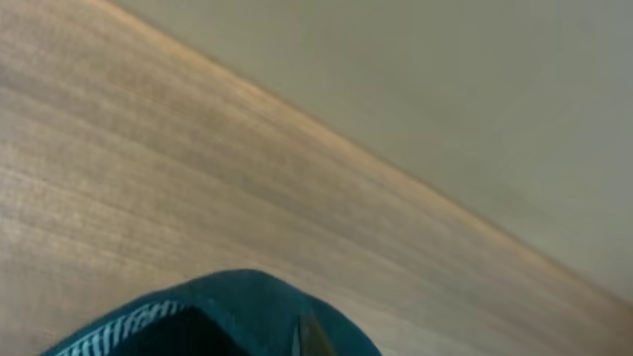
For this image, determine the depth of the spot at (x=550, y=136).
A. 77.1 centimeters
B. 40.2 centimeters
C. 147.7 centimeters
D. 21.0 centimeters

B

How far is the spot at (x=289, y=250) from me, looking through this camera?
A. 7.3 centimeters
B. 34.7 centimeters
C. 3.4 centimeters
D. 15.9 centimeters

B

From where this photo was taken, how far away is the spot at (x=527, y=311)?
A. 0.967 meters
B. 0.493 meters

B

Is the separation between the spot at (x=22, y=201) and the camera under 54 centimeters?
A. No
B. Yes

B

